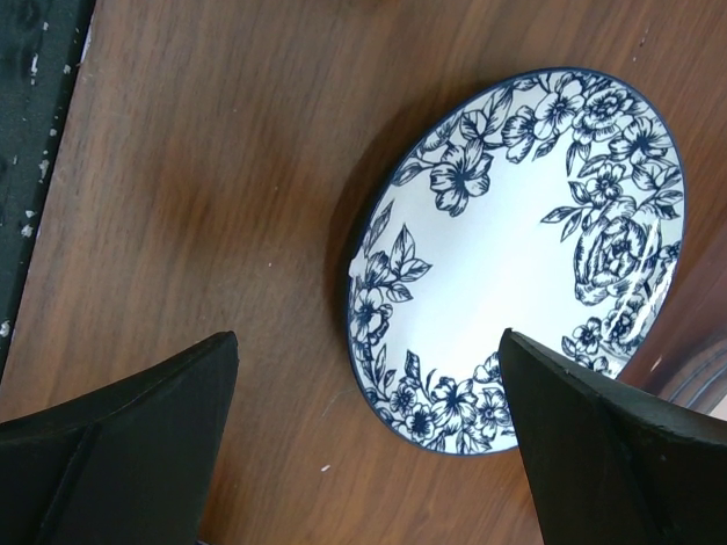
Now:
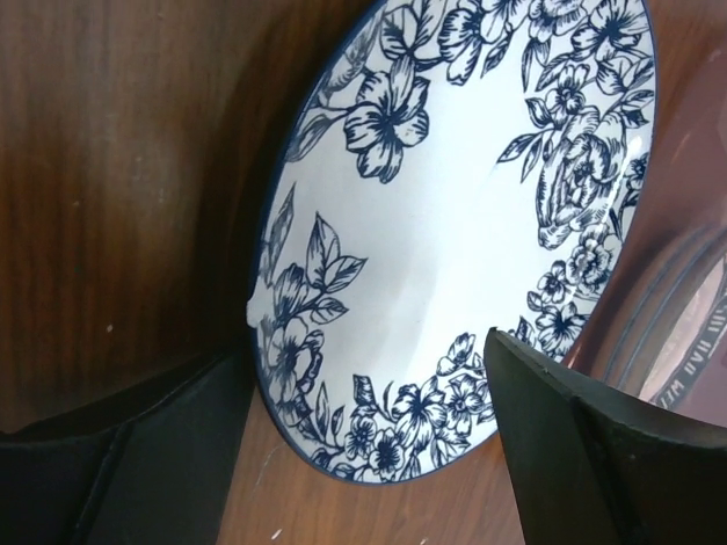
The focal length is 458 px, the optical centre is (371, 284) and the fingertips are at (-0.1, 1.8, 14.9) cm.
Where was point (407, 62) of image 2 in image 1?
[478, 142]
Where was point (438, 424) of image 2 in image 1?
[467, 422]
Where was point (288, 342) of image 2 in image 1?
[368, 302]
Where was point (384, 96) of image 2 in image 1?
[460, 161]
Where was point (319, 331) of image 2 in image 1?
[390, 305]
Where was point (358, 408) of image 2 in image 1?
[406, 378]
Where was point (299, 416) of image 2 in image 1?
[364, 357]
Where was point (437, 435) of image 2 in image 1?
[465, 429]
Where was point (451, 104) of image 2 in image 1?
[508, 174]
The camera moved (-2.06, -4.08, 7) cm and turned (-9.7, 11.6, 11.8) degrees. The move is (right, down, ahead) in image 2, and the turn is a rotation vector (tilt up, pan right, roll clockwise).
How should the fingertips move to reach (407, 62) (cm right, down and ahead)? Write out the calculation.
Match in image 1: (478, 142)
Lens distortion: small
Corrected for the turn = (478, 142) rotated by (9.7, -11.6, -11.8) degrees = (347, 45)
Parallax in x = 347 - 407 = -60 px
Pixels from centre = 347 - 371 = -24 px
Depth = (focal length × move right - pixels from centre × move ahead) / parallax = (458 × (-2.06) - (-24) × 7) / (-60) = (-943.48 - (-168)) / (-60) = -775.48 / (-60) = 12.9 cm
Right of the camera = (x - centre x) × depth / focal length = (407 - 371) × 12.9 / 458 = 1.0 cm
Down from the camera = (y - centre y) × depth / focal length = (62 - 284) × 12.9 / 458 = -6.3 cm
Offset = (right, down, depth) - fingertips = (1.0, -6.3, 12.9) - (-0.1, 1.8, 14.9) = (1.1, -8.1, -2.0) cm
Between the fingers? no
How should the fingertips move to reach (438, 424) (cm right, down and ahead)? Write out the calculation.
Match in image 1: (467, 422)
Lens distortion: small
Corrected for the turn = (467, 422) rotated by (9.7, -11.6, -11.8) degrees = (389, 327)
Parallax in y = 327 - 424 = -97 px
Pixels from centre = 327 - 284 = 43 px
Depth = (focal length × move down - pixels from centre × move ahead) / parallax = (458 × (-4.08) - 43 × 7) / (-97) = (-1868.64 - 301) / (-97) = -2169.64 / (-97) = 22.4 cm
Right of the camera = (x - centre x) × depth / focal length = (438 - 371) × 22.4 / 458 = 3.3 cm
Down from the camera = (y - centre y) × depth / focal length = (424 - 284) × 22.4 / 458 = 6.8 cm
Offset = (right, down, depth) - fingertips = (3.3, 6.8, 22.4) - (-0.1, 1.8, 14.9) = (3.4, 5.0, 7.5) cm
Between the fingers? no
